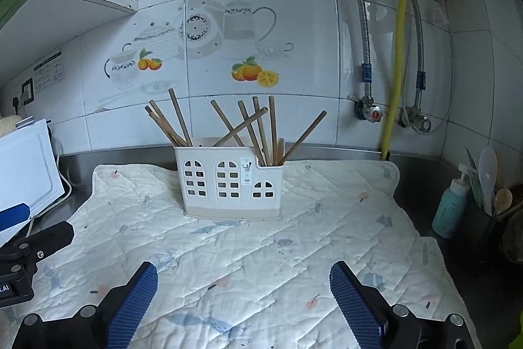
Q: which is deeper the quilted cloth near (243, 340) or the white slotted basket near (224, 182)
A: It's the white slotted basket.
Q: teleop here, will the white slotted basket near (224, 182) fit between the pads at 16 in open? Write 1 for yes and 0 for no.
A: 1
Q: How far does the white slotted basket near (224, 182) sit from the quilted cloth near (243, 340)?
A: Looks like 262 mm.
